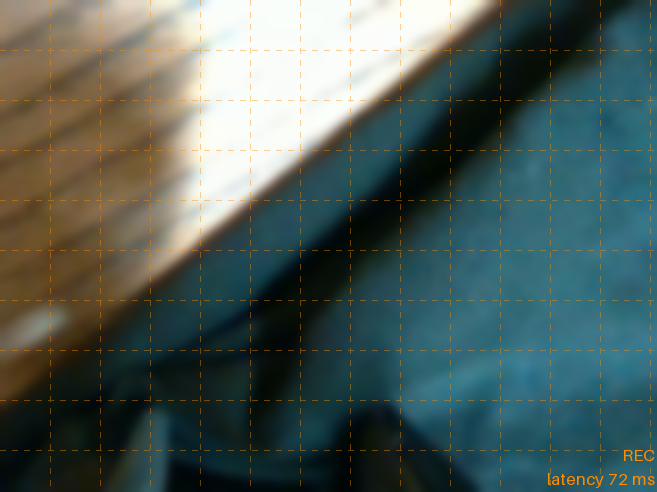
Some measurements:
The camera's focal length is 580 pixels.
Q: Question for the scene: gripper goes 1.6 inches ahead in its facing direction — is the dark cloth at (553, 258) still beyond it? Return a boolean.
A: false
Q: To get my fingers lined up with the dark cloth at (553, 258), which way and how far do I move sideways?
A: right: 2.1 inches
